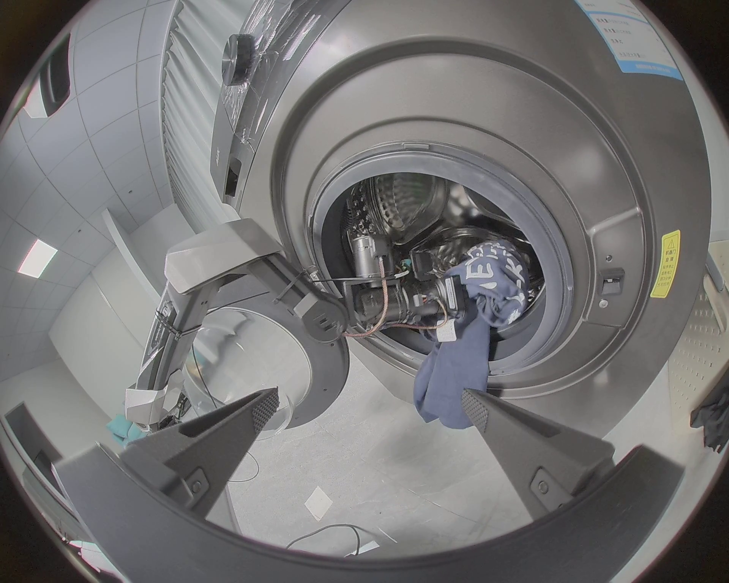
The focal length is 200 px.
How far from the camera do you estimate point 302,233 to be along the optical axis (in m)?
0.284

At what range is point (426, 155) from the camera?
11.6 centimetres

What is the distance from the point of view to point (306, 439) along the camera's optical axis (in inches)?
26.45

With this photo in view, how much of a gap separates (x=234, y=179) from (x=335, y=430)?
820 mm

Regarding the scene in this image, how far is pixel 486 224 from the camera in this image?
0.377 meters

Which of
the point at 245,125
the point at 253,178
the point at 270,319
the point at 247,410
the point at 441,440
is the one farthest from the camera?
the point at 441,440

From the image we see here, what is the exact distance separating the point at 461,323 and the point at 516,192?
0.682 feet

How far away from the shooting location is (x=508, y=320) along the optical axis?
226mm

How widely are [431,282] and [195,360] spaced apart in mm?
495

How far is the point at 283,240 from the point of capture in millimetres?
311

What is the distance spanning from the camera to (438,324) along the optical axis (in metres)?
0.278

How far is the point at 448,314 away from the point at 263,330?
321 mm

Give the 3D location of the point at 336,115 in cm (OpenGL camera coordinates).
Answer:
(-2.3, 14.6, -12.9)

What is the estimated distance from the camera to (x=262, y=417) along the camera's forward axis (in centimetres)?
7.7

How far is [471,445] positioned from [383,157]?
0.613 meters

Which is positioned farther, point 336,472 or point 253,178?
point 336,472

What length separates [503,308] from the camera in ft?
0.739

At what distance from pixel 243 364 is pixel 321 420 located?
1.750 ft

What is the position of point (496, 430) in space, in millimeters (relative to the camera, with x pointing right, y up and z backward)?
(57, -60, -64)

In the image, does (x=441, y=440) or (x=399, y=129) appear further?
(x=441, y=440)

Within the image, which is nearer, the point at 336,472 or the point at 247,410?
the point at 247,410

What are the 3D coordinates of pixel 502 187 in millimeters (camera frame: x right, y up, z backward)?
(88, 66, -101)

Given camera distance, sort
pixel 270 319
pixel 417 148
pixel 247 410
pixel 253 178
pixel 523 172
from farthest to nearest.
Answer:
pixel 270 319 > pixel 253 178 > pixel 417 148 > pixel 523 172 > pixel 247 410
